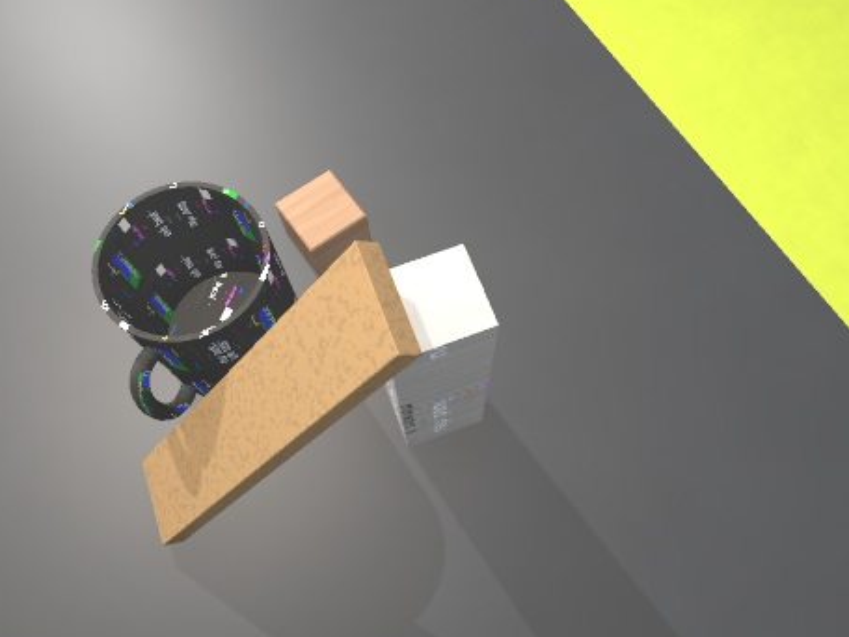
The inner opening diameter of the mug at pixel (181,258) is 8.6 cm.
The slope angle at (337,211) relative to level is 0 deg.
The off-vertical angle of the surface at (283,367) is 42 deg.
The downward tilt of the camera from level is 68 deg.
